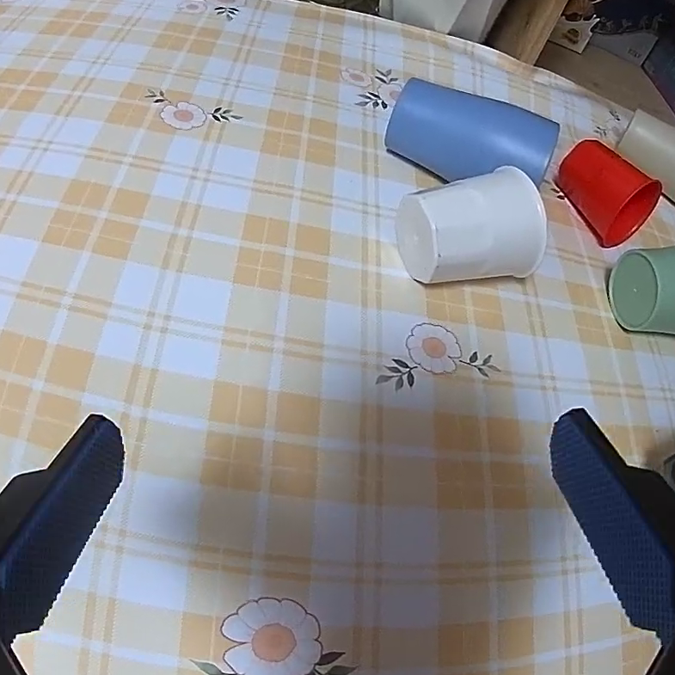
Operator: What length does the white cup at 482,225 have?
Robot: 3in
Operator: gripper aperture needed for the white cup at 482,225?
Robot: 2in
